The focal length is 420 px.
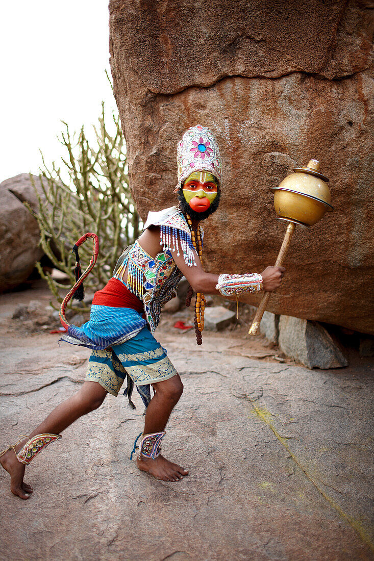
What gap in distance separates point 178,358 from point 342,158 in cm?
216

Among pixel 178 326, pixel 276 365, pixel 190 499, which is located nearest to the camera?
pixel 190 499

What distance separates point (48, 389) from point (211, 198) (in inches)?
77.2

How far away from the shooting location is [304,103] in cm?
246

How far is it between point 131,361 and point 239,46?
6.10 feet

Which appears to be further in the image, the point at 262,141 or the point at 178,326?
the point at 178,326

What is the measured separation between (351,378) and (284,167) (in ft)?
5.68

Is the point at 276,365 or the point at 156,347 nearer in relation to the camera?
the point at 156,347

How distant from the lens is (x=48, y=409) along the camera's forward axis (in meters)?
2.80

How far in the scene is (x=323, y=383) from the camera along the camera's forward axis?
316 cm

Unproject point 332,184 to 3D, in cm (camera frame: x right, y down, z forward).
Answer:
(89, -58, 257)

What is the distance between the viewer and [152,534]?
1719 mm

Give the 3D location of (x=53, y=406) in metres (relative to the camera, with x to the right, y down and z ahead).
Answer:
(-0.89, 0.85, 2.84)

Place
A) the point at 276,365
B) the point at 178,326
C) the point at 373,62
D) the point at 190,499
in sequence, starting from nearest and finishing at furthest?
the point at 190,499
the point at 373,62
the point at 276,365
the point at 178,326

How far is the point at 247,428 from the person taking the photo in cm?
256

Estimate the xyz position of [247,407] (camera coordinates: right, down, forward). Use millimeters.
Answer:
(404, 847, 2818)

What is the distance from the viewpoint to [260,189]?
8.79 feet

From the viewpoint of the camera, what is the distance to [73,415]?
2023 millimetres

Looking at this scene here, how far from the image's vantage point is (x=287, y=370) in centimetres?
344

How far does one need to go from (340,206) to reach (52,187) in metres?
4.19

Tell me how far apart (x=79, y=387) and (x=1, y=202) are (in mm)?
4815

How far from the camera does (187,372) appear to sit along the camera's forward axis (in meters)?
3.44

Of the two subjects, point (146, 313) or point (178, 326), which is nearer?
point (146, 313)
